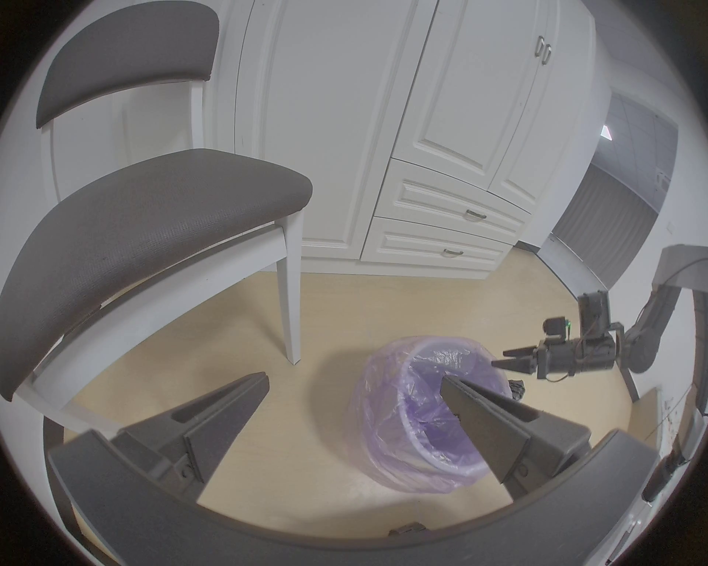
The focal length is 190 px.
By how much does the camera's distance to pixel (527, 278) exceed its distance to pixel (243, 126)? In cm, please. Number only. 85.9
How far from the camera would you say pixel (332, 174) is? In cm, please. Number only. 46.2
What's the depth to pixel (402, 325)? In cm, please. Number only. 63.3
